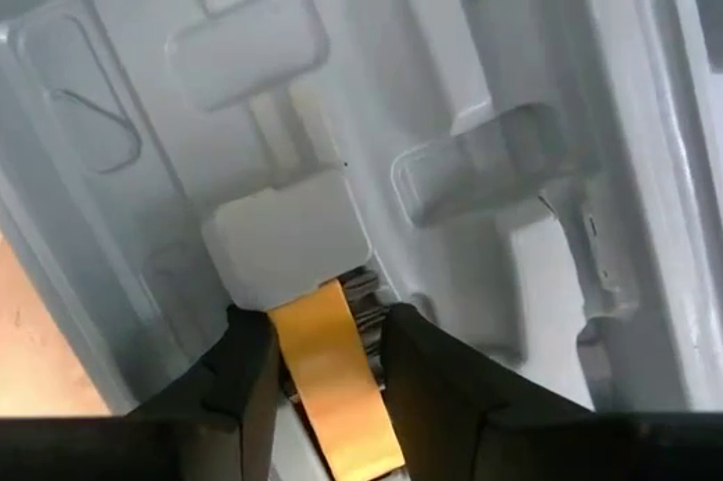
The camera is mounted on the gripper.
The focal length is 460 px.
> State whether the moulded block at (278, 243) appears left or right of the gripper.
Pretty sure it's left.
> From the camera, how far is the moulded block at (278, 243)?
About 9 centimeters.
